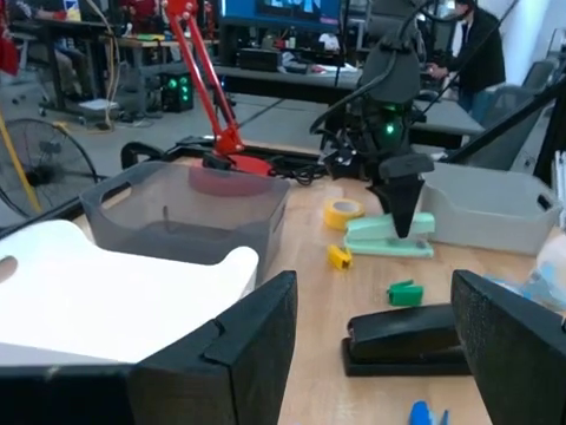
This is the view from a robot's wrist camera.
<question>Suppose someone stood far beyond both objects, looking straight back toward the camera. Which would be nearer to them, the mint-green stapler located at (373,240) or the long black stapler located at (401,342)?</question>
<answer>the mint-green stapler</answer>
<question>In a coordinate system for this image where y increases upward, would the mint-green stapler located at (373,240) get a higher y value than the long black stapler located at (401,342)?</question>
<answer>yes</answer>
